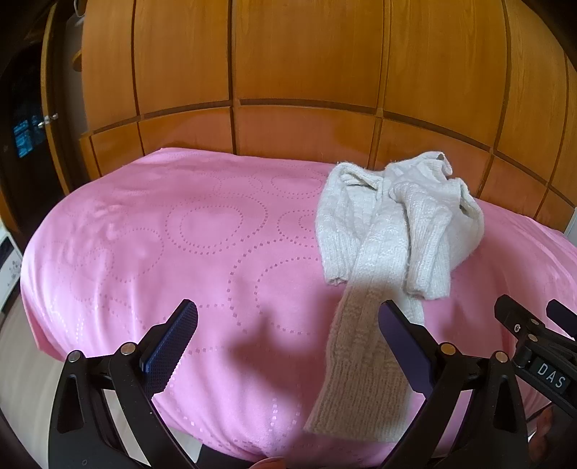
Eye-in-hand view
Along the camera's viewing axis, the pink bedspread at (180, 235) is 11 inches out.
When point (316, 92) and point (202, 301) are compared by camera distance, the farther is point (316, 92).
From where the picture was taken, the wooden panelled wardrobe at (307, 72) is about 15 inches away.
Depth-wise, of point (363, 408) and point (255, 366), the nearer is point (363, 408).
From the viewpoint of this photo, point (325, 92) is 16 inches away.
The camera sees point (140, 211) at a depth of 12 inches.
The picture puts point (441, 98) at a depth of 13 inches.
